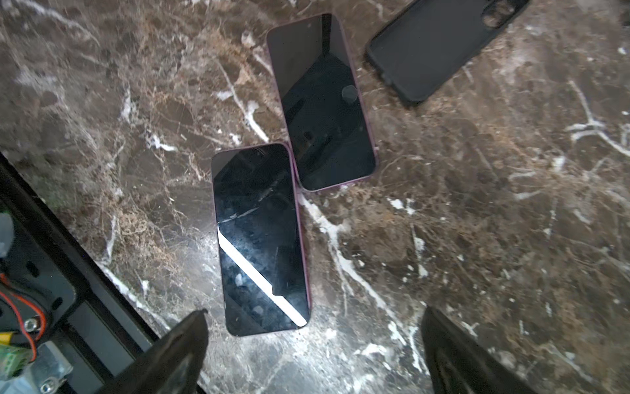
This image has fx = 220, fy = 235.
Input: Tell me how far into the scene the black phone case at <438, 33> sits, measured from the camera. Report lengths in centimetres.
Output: 20.6 centimetres.
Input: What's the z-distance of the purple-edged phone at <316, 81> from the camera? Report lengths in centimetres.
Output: 20.0 centimetres.
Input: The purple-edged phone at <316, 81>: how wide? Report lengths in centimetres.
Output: 7.0 centimetres.
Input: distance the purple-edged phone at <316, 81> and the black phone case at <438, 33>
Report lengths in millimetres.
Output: 123 millimetres.
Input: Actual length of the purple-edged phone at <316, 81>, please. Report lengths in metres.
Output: 0.151 metres.
